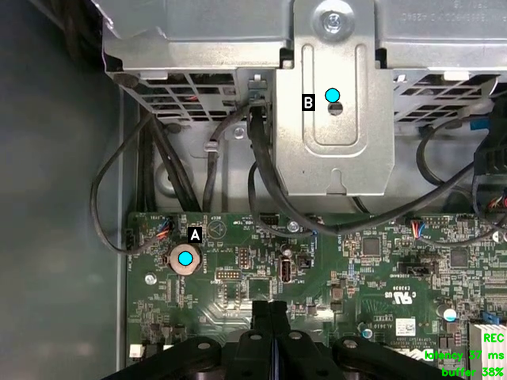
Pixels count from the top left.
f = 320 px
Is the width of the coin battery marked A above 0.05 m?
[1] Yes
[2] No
2
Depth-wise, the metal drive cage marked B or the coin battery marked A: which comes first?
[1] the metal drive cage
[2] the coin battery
1
